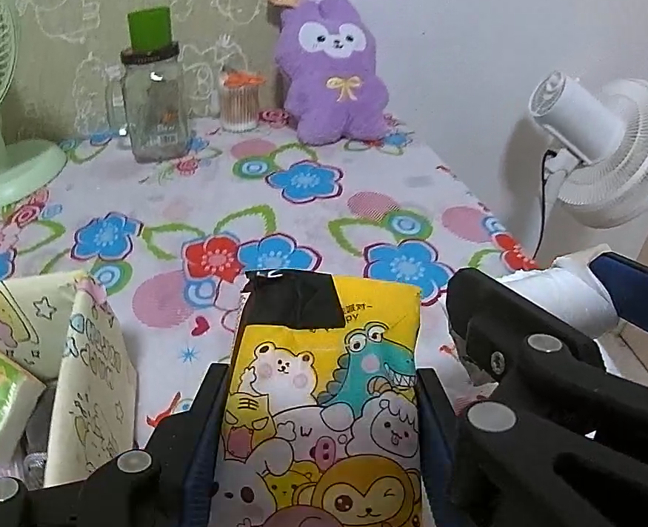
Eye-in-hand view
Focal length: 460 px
closer to viewer the spot at pixel x=152, y=230 vs the spot at pixel x=222, y=488:
The spot at pixel x=222, y=488
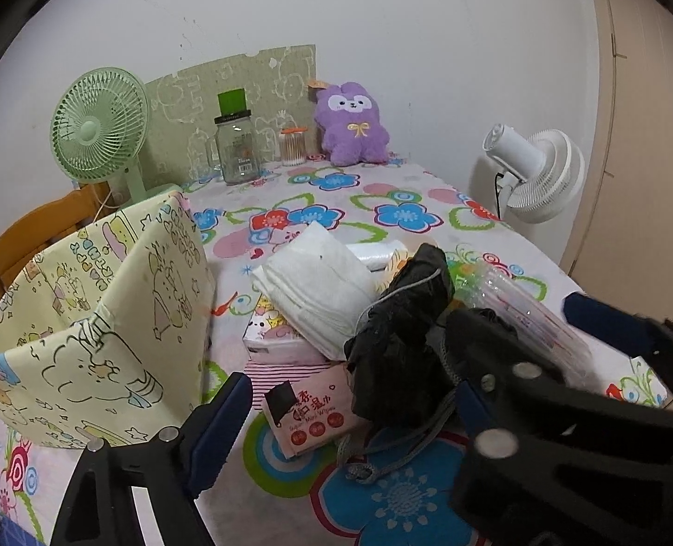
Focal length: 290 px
closer to viewer the spot at pixel x=532, y=343 vs the spot at pixel x=388, y=394:
The spot at pixel x=388, y=394
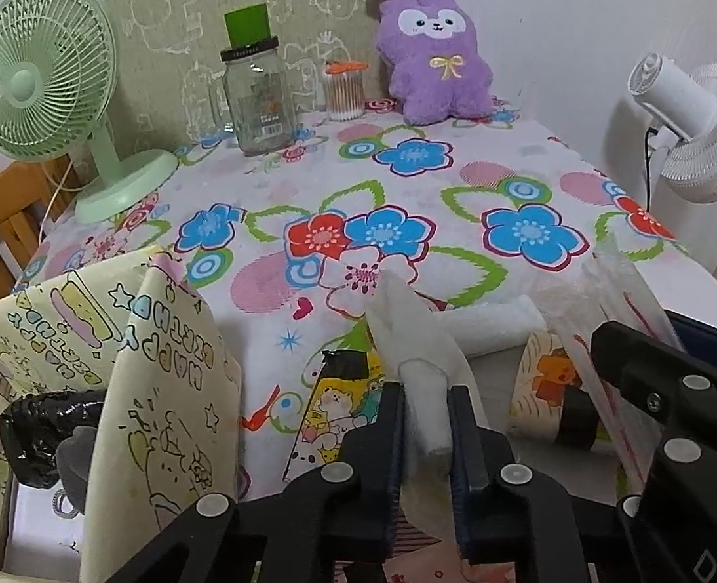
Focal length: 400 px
closer to viewer the spot at pixel x=455, y=7 vs the spot at pixel x=686, y=338:
The spot at pixel x=686, y=338
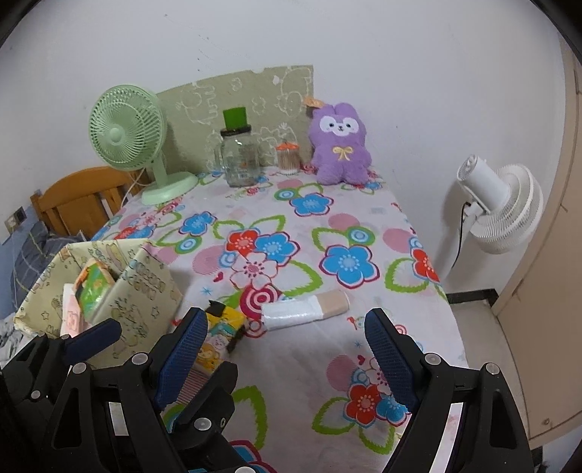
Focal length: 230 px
closer to viewer the spot at pixel x=189, y=150 vs the spot at pixel x=219, y=190:
The spot at pixel x=219, y=190
